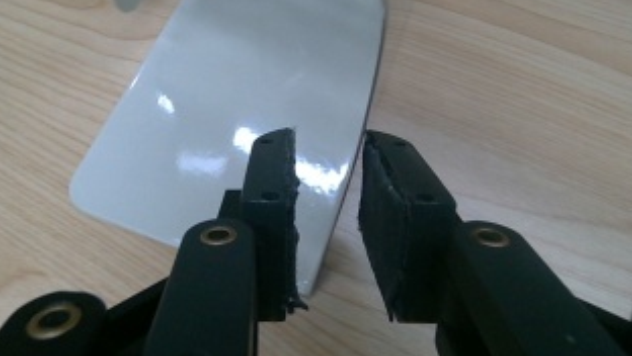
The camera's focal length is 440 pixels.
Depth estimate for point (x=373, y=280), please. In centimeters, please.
around 13.2cm
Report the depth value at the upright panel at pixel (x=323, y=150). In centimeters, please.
around 14.7cm
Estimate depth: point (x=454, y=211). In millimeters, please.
around 75mm
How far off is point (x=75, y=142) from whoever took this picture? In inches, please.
around 5.8in
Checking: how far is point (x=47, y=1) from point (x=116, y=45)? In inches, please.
around 1.6in
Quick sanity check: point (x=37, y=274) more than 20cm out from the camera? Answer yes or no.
no
